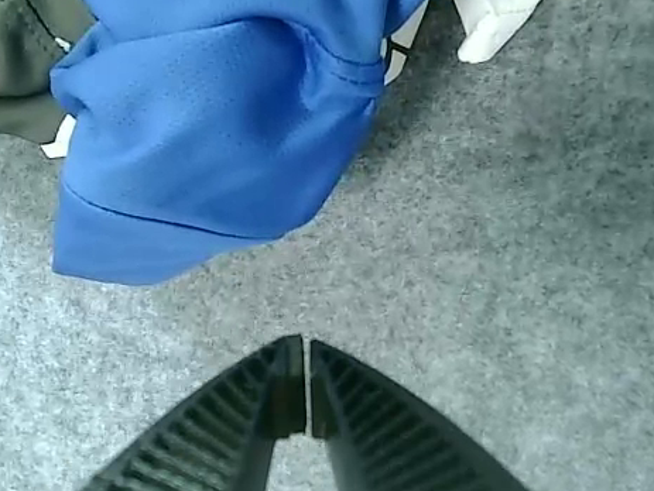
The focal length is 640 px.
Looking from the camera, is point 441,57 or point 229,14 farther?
point 441,57

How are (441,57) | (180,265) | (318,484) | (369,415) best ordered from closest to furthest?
(369,415) < (180,265) < (441,57) < (318,484)

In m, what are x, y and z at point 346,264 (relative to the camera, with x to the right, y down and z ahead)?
(0.007, 0.007, 0.225)

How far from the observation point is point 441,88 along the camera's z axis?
0.209m

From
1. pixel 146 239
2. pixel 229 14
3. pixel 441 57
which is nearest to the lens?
pixel 229 14

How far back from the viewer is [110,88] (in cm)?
14.5

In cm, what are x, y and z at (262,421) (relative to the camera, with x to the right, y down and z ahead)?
(-1.1, 3.0, 11.0)

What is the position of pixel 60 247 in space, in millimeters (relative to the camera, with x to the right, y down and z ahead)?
(-72, 1, 175)

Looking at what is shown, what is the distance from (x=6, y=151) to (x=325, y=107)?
17.3 centimetres

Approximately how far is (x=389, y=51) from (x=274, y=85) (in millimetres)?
62

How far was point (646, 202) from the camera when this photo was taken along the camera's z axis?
7.62 inches

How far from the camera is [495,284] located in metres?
0.210

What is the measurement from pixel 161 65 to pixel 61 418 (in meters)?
0.186

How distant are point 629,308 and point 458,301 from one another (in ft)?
0.172

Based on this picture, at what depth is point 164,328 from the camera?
251 millimetres

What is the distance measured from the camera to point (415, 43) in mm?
210

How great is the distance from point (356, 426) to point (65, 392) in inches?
7.92

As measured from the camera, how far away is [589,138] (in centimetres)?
19.7

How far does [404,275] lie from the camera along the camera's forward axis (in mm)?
219

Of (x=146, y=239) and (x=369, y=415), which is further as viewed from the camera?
(x=146, y=239)

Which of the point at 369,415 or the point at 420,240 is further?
the point at 420,240

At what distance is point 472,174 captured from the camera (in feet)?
0.684

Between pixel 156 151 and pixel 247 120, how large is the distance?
0.022 metres
